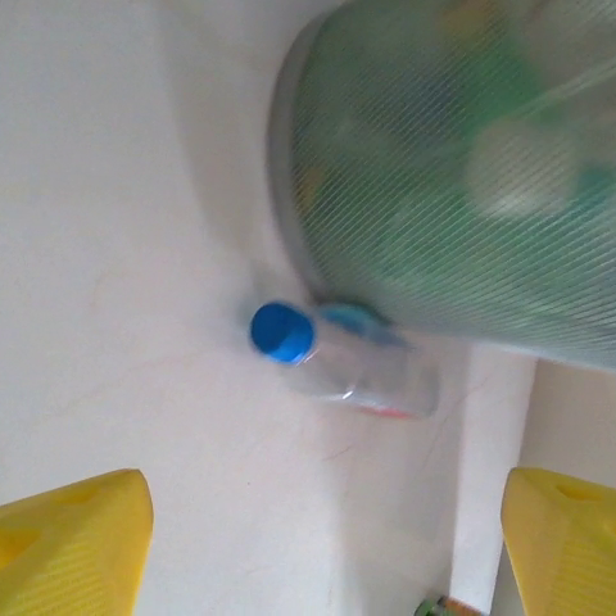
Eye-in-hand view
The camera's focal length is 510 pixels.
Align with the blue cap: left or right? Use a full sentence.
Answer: The lateral correction needed for the blue cap is to the left.
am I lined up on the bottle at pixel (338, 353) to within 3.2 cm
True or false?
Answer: false
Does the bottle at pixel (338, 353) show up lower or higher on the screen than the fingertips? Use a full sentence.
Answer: The bottle at pixel (338, 353) is higher in the image.
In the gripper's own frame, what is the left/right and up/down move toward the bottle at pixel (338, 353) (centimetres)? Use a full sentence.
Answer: To center the bottle at pixel (338, 353) on the tool axis, the gripper moves 0.8 cm right and 7.2 cm down.
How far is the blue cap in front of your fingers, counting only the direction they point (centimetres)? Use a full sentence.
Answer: Projected onto the approach axis, the distance from the fingertips to the blue cap comes to 15.4 cm.
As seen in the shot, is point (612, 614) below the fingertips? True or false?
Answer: True.
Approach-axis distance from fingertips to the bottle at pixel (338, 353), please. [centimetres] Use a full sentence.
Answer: Along where the gripper points, the separation between its tips and the bottle at pixel (338, 353) is 17.2 cm.
